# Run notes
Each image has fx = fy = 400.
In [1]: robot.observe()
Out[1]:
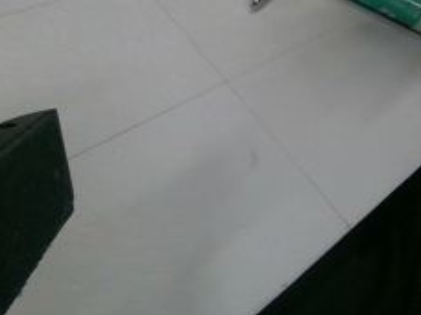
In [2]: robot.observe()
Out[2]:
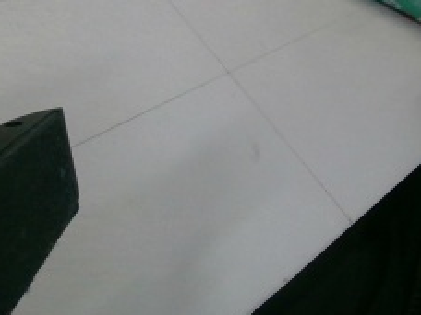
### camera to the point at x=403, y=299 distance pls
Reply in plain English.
The depth is 22.8 cm.

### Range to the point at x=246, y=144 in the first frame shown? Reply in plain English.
21.4 cm, roughly.

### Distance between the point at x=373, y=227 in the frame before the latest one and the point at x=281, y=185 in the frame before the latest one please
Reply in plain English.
Straight line: 6.5 cm.

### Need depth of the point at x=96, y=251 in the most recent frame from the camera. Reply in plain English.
The camera is 16.7 cm from the point at x=96, y=251 in the most recent frame.

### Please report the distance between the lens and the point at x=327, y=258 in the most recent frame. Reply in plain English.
19.5 cm.

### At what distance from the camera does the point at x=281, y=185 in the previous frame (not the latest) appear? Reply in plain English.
It's roughly 20.7 cm from the lens.

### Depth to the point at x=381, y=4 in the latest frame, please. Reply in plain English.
That's 29.1 cm.

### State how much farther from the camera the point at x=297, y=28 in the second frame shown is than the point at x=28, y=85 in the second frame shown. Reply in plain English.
Around 6.3 cm deeper.

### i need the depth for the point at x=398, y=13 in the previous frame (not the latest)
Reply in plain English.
About 28.3 cm.

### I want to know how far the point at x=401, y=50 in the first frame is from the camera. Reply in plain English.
It's roughly 28.3 cm from the lens.

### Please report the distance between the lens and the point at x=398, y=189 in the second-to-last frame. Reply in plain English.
About 22.2 cm.

